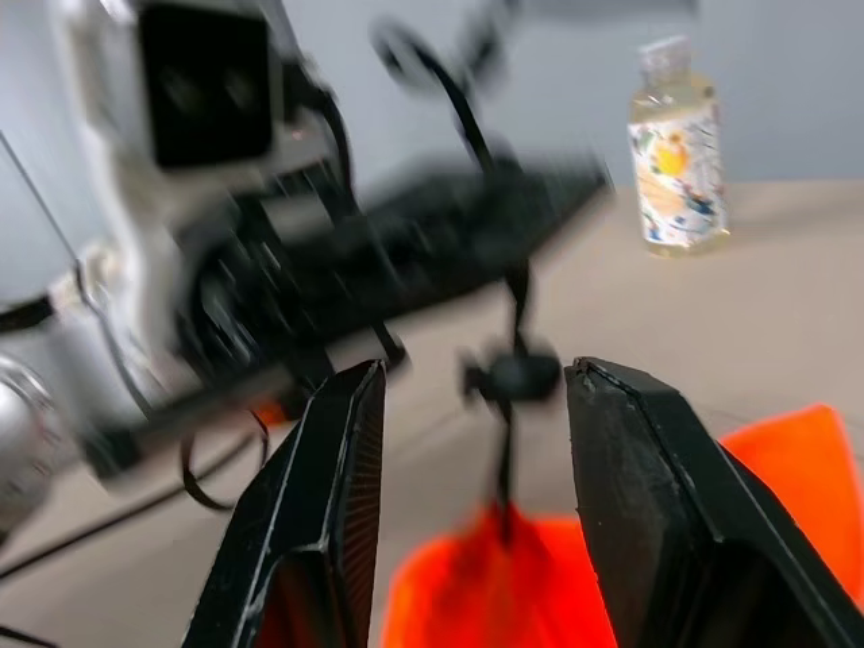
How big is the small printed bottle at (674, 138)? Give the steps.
Real span ≈ 17.0 cm
Opposite edges: (666, 40), (685, 254)
Span in the image = sqrt((685 - 666)^2 + (254 - 40)^2) = 215 px
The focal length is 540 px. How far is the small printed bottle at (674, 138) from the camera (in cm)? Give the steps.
Distance = focal length * real span / span in the image = 540 * 17.0 / 215 = 42.7 cm
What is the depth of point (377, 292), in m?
0.116
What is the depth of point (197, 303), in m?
0.139
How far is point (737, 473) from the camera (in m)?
0.063
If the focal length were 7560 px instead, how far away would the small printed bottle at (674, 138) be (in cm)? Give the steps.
Distance = focal length * real span / span in the image = 7560 * 17.0 / 215 = 597.8 cm
